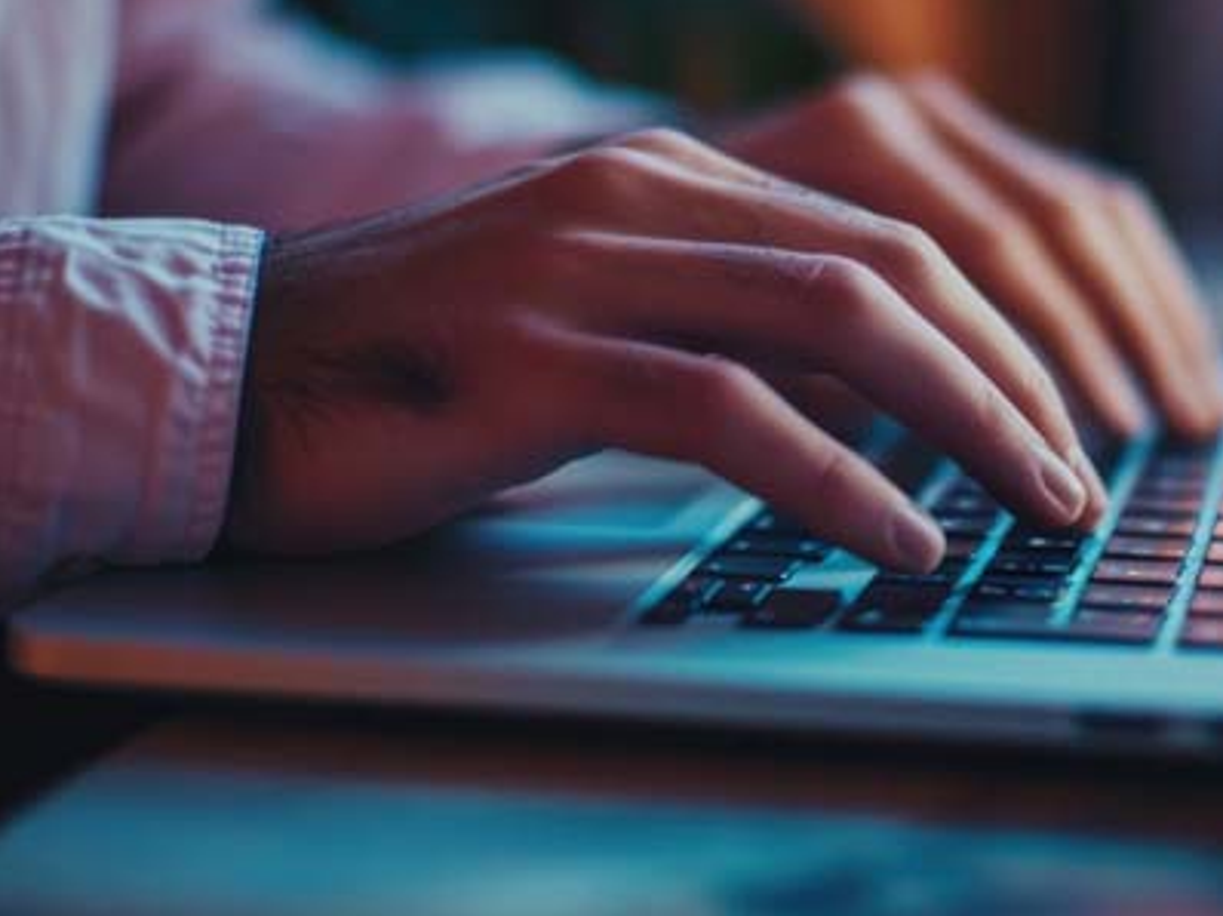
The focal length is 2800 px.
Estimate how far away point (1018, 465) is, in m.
0.442
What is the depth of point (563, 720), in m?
0.397
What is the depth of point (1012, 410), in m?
0.443
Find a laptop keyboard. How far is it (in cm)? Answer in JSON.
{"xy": [1129, 576], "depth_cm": 43.3}
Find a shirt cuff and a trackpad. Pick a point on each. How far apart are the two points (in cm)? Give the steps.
Shirt cuff: pixel (87, 404), depth ≈ 41.4 cm
Trackpad: pixel (606, 502), depth ≈ 49.5 cm
Offset in the image plane ≈ 7.3 cm
Depth offset = 49.5 - 41.4 = 8.1 cm
Total distance = √(offset in the image plane² + depth offset²) = √(7.3² + 8.1²) = 10.9 cm
